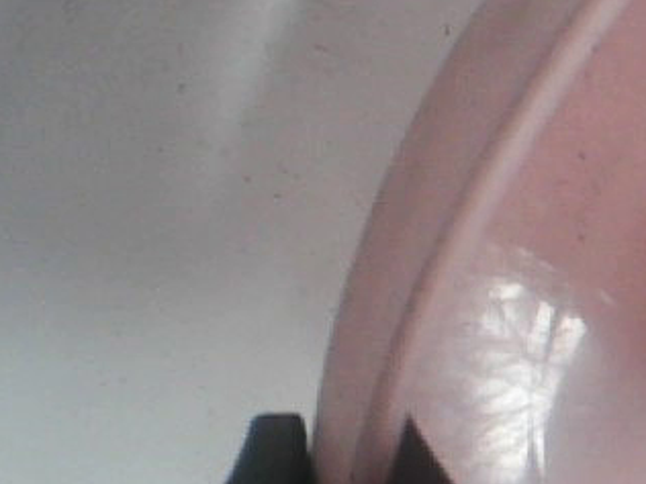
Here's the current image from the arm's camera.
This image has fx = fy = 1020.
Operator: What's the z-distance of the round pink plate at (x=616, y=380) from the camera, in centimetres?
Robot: 13.6 centimetres
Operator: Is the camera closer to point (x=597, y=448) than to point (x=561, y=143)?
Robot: no
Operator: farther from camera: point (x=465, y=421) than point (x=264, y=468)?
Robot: yes
